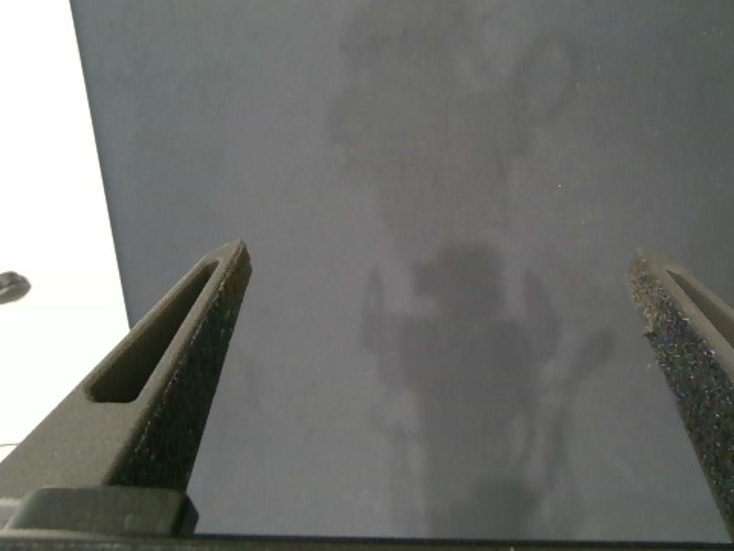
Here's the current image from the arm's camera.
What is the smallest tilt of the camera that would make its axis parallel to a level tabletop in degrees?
78 deg.

